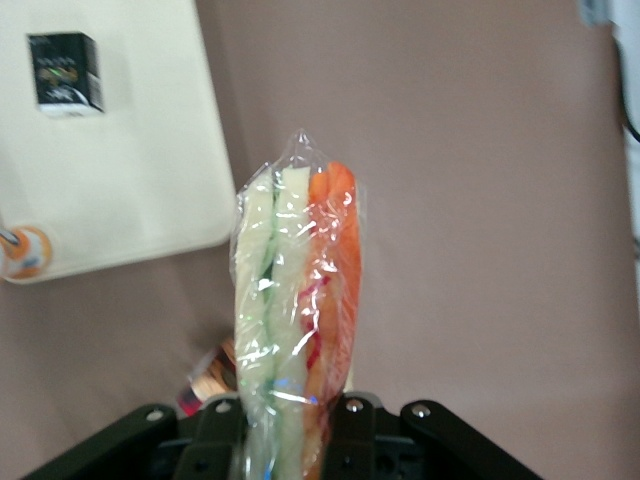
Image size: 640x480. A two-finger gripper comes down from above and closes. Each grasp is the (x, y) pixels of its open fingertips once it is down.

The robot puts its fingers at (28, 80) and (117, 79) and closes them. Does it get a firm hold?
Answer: Yes

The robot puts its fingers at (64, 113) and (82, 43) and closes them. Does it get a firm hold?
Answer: No

